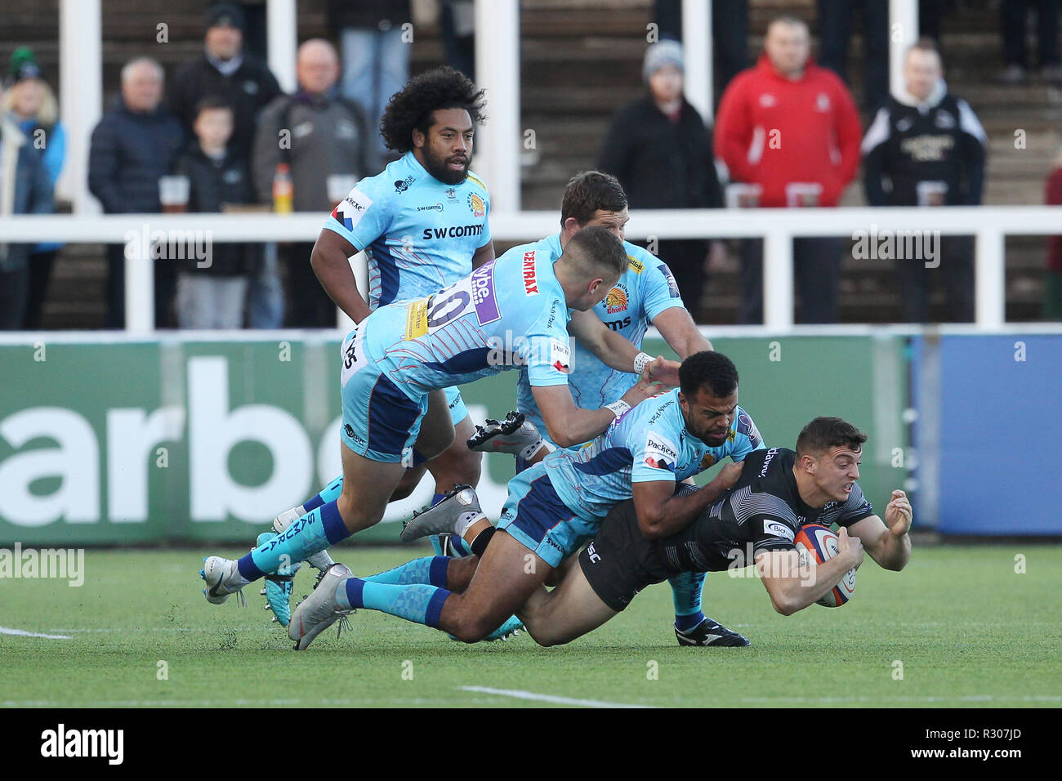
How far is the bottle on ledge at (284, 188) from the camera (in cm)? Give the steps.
Opposite edges: (283, 162), (282, 213)
True span ≈ 36.7 cm
Span in pixels = √((283 - 282)² + (213 - 162)²) = 51 px
Focal length ≈ 1730 px
Distance = focal length × true span / span in pixels = 1730 × 36.7 / 51 = 1244.9 cm
